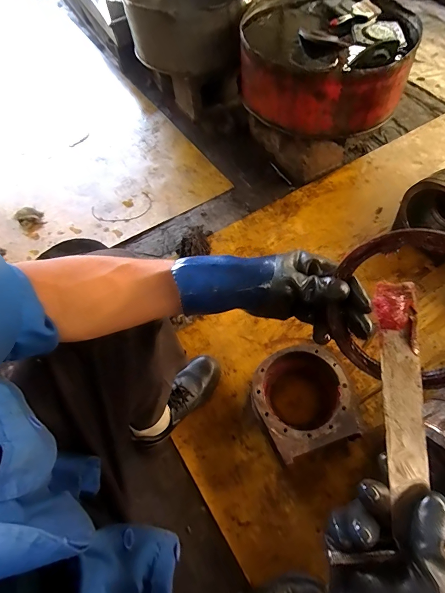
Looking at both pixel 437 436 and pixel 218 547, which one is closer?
pixel 437 436

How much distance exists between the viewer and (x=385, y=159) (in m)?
1.163

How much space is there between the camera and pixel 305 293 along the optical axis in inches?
13.09

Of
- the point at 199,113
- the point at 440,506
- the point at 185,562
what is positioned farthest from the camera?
the point at 199,113

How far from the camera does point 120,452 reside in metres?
0.695

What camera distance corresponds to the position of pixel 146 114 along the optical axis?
137.8 centimetres

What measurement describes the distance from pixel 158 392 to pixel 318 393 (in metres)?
0.430

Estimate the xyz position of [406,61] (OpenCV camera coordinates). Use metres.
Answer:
(0.511, -0.652, 0.862)

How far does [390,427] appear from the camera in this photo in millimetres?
270

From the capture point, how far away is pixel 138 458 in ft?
2.403

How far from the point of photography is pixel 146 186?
117.3cm

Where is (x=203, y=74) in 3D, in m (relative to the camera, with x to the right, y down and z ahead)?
(-0.065, -0.819, 1.200)

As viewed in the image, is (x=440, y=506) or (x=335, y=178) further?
(x=335, y=178)

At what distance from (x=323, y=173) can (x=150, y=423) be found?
1.005m

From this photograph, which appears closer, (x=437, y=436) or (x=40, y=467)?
(x=40, y=467)

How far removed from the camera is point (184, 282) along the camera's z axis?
350mm

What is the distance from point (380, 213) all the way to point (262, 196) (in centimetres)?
40.4

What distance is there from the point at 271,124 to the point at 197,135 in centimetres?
38.0

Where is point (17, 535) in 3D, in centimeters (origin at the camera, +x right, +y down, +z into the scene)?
(-12.9, 15.2, 21.1)

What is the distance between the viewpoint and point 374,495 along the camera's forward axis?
0.244m

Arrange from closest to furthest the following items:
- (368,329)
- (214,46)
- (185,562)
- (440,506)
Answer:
(440,506) → (368,329) → (185,562) → (214,46)

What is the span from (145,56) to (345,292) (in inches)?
52.74

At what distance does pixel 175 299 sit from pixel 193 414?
0.503 metres
